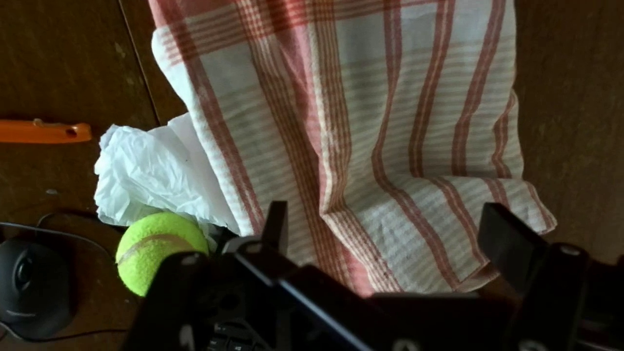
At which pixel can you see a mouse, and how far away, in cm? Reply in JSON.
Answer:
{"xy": [31, 288], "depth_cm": 29.1}

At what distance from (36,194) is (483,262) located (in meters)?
0.342

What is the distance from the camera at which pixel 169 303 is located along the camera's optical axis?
0.293 feet

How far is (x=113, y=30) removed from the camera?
0.240 meters

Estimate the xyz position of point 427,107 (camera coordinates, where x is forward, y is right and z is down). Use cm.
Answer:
(23.2, 7.3, -4.5)

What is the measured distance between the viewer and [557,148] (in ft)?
0.926

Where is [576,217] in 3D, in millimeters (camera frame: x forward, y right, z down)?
(307, 225, 35)

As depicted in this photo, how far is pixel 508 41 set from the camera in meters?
0.209

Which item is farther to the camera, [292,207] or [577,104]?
[577,104]

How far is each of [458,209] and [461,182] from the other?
0.019 metres

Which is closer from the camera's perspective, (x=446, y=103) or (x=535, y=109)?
(x=446, y=103)

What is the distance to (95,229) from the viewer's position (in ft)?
0.990

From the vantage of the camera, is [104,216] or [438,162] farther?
[104,216]

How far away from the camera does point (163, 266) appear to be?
10.4 centimetres

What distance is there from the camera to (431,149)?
249mm

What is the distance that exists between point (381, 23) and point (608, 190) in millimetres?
247

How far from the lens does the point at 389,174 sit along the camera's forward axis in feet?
0.831

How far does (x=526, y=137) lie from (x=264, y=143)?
204 mm
